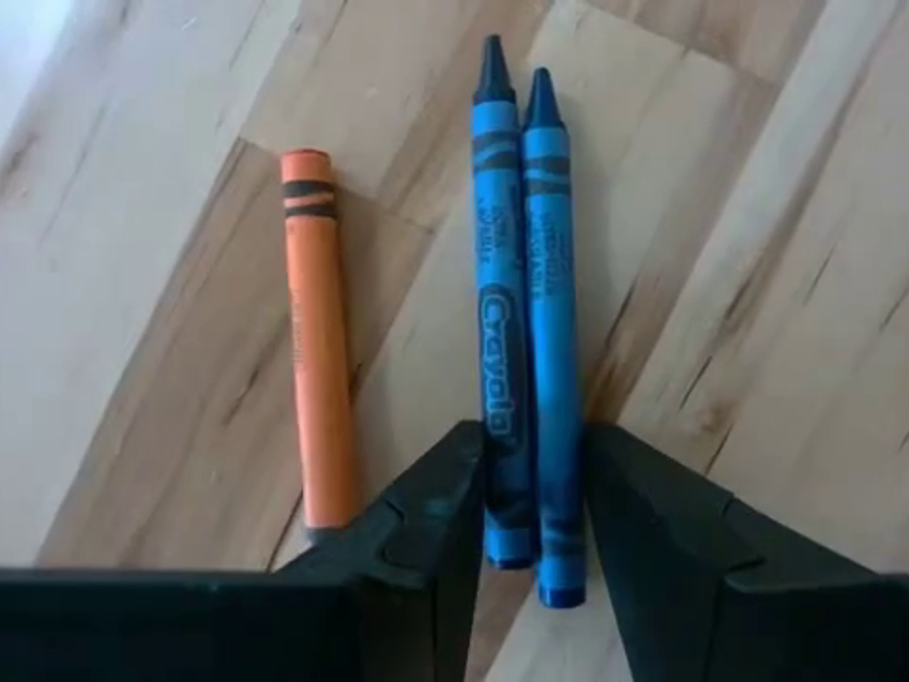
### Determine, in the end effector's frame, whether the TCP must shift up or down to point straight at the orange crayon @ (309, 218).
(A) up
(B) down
(A)

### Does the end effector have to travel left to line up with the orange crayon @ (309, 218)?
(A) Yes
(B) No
(A)

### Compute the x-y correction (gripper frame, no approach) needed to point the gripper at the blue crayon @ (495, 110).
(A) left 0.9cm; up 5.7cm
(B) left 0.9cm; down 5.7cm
(A)

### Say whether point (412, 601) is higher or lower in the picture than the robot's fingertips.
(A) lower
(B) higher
(A)

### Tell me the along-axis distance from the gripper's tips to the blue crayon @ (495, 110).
1.6cm.

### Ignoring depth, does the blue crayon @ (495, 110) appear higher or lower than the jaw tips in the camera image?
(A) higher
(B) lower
(A)

